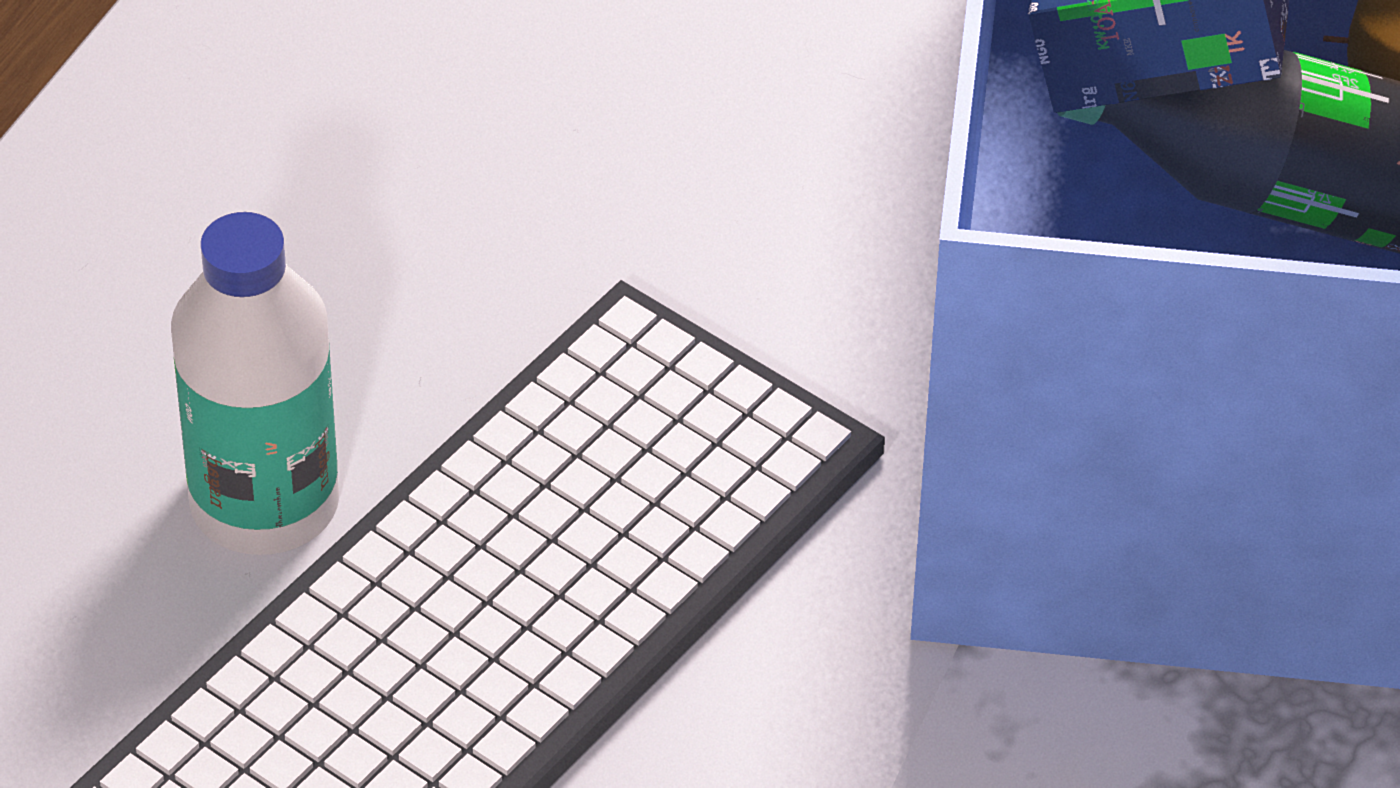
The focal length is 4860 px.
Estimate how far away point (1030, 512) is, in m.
1.75
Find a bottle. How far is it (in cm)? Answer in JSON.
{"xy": [255, 393], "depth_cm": 176.7}
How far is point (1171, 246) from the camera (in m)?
1.94
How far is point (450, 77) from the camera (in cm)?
200.4
